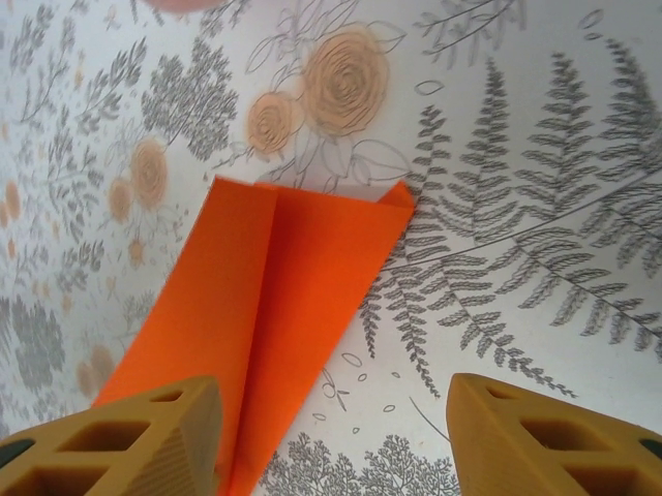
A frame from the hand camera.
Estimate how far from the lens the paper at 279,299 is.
176 mm, roughly.

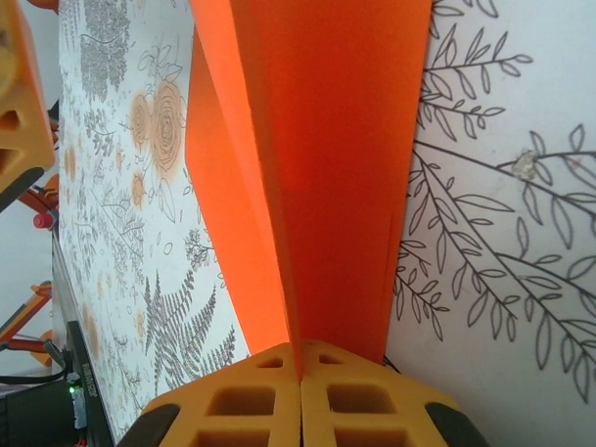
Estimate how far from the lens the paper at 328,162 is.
82 mm, roughly.

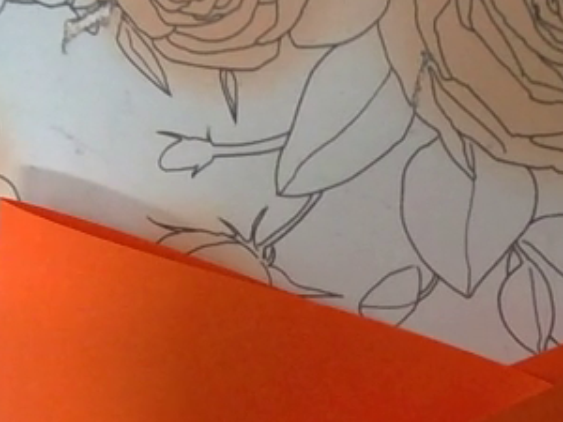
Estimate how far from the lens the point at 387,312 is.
88 mm, roughly.

